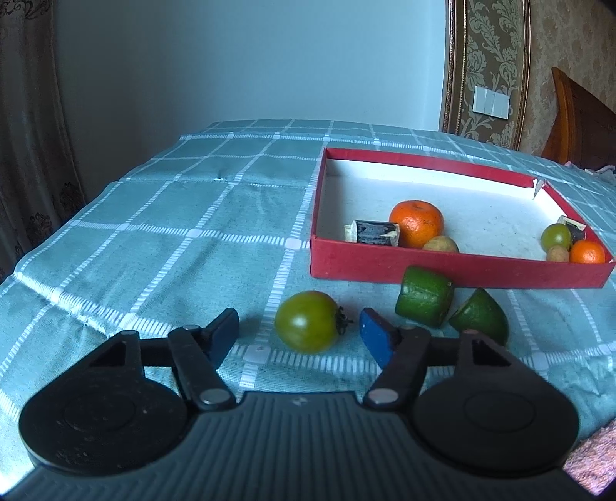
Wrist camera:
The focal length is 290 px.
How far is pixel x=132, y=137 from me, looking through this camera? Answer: 752mm
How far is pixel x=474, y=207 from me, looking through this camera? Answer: 279mm
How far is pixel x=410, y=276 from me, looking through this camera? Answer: 156mm
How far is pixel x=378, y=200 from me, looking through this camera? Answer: 282mm
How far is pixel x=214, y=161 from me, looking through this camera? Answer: 392mm
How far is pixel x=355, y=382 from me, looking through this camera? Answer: 132mm
